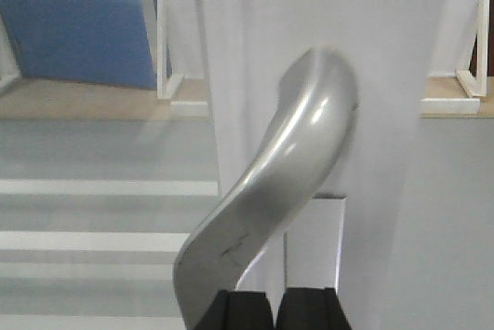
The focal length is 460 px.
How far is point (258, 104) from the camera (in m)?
0.189
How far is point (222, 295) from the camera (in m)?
0.110
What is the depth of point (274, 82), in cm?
18.0
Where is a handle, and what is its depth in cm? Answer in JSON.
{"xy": [280, 186], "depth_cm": 15.4}
